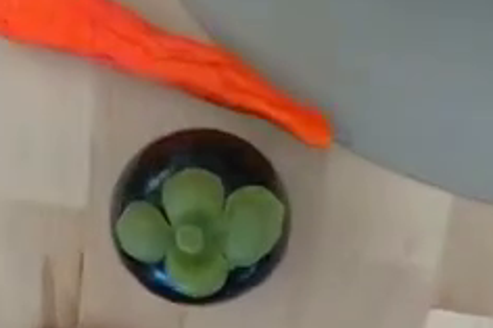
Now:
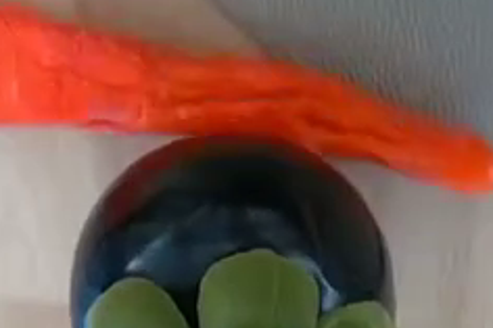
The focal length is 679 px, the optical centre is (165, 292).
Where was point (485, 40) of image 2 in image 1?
[341, 53]
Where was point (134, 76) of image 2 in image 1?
[138, 35]
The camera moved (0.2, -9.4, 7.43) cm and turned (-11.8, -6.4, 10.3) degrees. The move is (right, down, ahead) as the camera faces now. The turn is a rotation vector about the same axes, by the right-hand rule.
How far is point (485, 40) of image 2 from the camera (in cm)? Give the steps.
In image 1: (341, 53)
Lens distortion: small
With the camera's turn undone = (341, 53) rotated by (11.8, 6.4, -10.3) degrees = (382, -171)
Shift in y = -171 - 40 = -211 px
Pixels from centre = -171 - 292 = -463 px
Depth = (focal length · move down - pixels from centre · move ahead) / shift = (679 · (-9.4) - (-463) · 7.43) / (-211) = (-6382.6 - (-3440.09)) / (-211) = -2942.51 / (-211) = 13.9 cm
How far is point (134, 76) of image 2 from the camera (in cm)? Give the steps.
In image 1: (138, 35)
Lens distortion: small
With the camera's turn undone = (138, 35) rotated by (11.8, 6.4, -10.3) degrees = (151, -136)
Shift in y = -136 - 76 = -212 px
Pixels from centre = -136 - 292 = -428 px
Depth = (focal length · move down - pixels from centre · move ahead) / shift = (679 · (-9.4) - (-428) · 7.43) / (-212) = (-6382.6 - (-3180.04)) / (-212) = -3202.56 / (-212) = 15.1 cm
